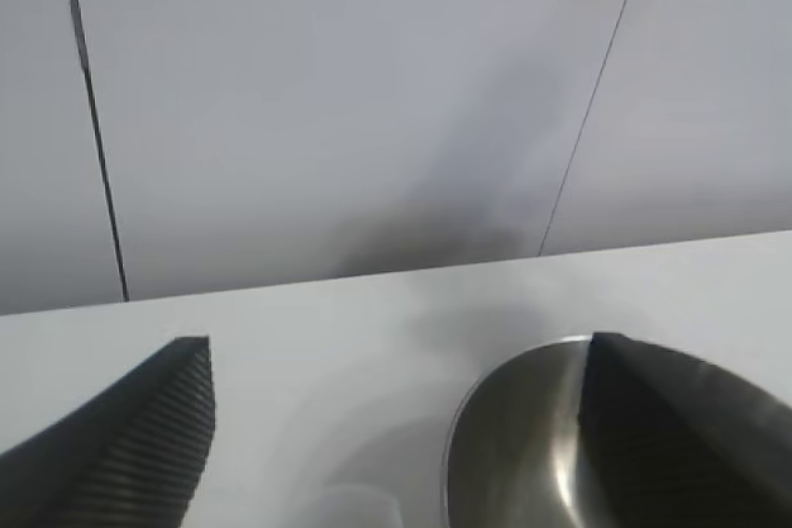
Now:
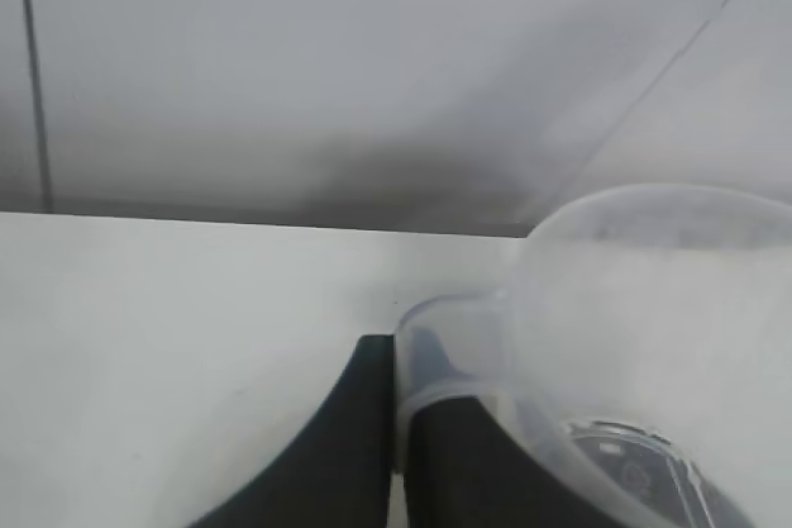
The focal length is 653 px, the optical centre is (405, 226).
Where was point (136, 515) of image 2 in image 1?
[268, 472]
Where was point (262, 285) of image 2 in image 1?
[336, 300]
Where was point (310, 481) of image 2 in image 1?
on the gripper
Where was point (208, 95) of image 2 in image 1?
[265, 160]
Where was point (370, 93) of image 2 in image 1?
[389, 131]
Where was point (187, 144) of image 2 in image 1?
[257, 209]
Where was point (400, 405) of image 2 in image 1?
on the gripper
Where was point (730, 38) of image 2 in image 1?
[671, 19]
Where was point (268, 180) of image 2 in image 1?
[326, 230]
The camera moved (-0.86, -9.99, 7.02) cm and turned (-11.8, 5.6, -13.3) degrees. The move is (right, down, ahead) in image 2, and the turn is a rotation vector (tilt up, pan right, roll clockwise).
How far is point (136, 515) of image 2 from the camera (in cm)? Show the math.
Match in image 1: (268, 472)
Lens distortion: small
With the camera's turn undone = (268, 472) rotated by (11.8, -5.6, 13.3) degrees = (171, 290)
Disparity in y = 290 - 515 = -225 px
Pixels from centre = 290 - 226 = 64 px
Depth = (focal length * move down - pixels from centre * move ahead) / disparity = (653 * (-9.99) - 64 * 7.02) / (-225) = (-6523.47 - 449.28) / (-225) = -6972.75 / (-225) = 31.0 cm
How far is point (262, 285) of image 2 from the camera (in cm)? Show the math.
Match in image 1: (336, 300)
Lens distortion: small
With the camera's turn undone = (336, 300) rotated by (11.8, -5.6, 13.3) degrees = (271, 141)
Disparity in y = 141 - 285 = -144 px
Pixels from centre = 141 - 226 = -85 px
Depth = (focal length * move down - pixels from centre * move ahead) / disparity = (653 * (-9.99) - (-85) * 7.02) / (-144) = (-6523.47 - (-596.7)) / (-144) = -5926.77 / (-144) = 41.2 cm
